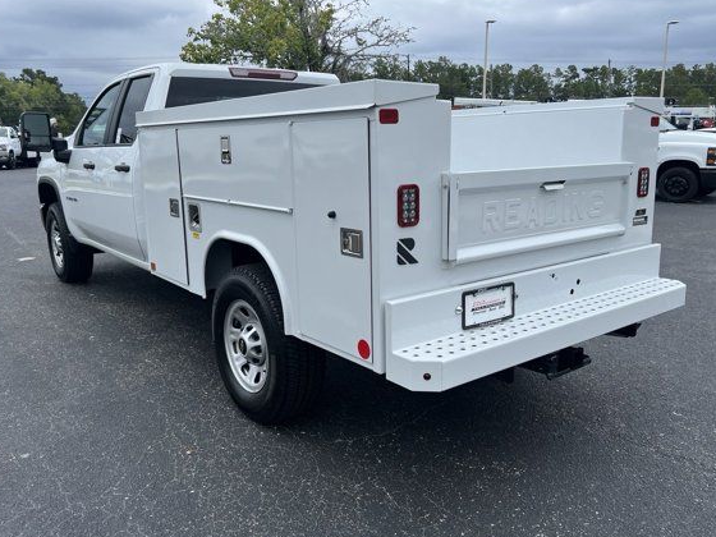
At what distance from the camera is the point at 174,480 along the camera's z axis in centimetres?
335

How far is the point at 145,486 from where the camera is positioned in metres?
3.30

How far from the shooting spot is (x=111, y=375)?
474cm

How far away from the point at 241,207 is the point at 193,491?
1.50 meters

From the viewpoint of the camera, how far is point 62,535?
2923mm

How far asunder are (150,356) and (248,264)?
5.37ft

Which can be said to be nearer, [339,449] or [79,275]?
[339,449]

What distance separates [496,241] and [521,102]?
2.78 m

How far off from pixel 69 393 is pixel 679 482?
368 cm

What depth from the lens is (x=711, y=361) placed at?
4.84m

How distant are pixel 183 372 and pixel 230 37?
62.4 ft

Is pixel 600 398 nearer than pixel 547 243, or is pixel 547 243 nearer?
pixel 547 243

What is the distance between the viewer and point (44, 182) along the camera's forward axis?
23.8 feet

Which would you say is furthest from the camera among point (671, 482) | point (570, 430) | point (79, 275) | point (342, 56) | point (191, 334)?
point (342, 56)

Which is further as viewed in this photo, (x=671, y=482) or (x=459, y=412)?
(x=459, y=412)

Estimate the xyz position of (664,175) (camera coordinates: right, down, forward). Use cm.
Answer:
(688, -208, 1483)

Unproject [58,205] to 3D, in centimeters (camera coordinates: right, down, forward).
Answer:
(-314, -66, 704)

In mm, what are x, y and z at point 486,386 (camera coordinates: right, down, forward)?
(861, 792, 4444)

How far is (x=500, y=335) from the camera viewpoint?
120 inches

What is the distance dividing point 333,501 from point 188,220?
210cm

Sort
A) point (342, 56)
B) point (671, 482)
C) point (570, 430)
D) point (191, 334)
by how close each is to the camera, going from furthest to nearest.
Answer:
1. point (342, 56)
2. point (191, 334)
3. point (570, 430)
4. point (671, 482)

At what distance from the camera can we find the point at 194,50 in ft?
73.8

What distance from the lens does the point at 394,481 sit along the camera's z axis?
3.30m
